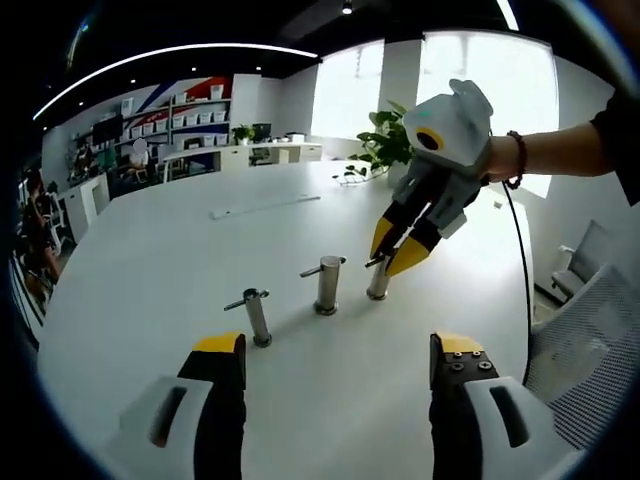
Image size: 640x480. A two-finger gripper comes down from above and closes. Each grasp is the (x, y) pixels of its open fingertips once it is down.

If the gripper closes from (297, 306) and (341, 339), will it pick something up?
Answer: No

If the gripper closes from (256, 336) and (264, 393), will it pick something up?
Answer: No

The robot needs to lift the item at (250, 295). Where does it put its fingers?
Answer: [[222, 326], [281, 316]]

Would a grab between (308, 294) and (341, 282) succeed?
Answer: No

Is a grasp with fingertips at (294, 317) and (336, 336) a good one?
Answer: No

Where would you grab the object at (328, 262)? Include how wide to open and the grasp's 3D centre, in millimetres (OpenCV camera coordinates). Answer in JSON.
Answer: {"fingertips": [[301, 279], [355, 293]], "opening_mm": 57, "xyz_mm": [-5, 43, 212]}

